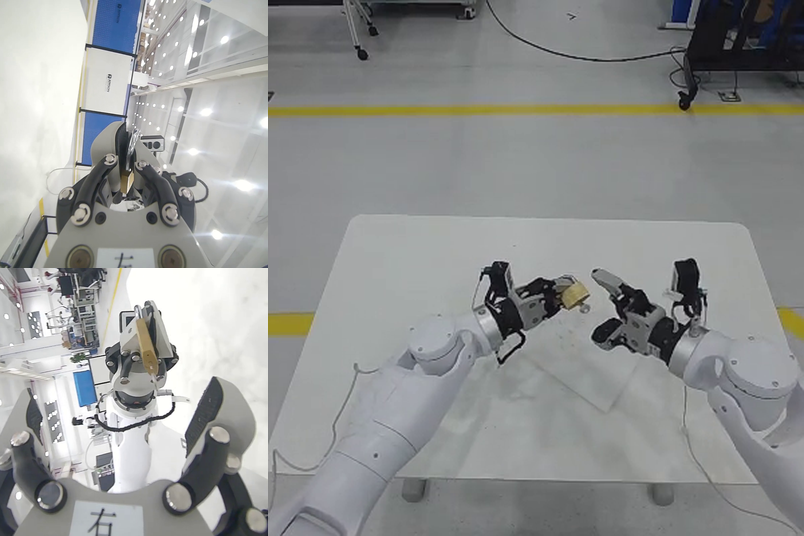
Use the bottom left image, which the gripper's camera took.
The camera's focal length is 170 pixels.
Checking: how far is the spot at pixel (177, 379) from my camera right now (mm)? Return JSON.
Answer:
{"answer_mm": 510}
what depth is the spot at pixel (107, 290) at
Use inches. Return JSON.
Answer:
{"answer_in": 149.0}
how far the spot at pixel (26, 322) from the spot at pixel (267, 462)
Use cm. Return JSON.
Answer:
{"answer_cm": 734.1}
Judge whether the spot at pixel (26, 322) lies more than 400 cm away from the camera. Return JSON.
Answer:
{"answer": true}
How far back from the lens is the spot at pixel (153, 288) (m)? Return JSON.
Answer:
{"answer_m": 0.463}
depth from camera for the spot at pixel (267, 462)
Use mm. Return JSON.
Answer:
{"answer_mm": 314}
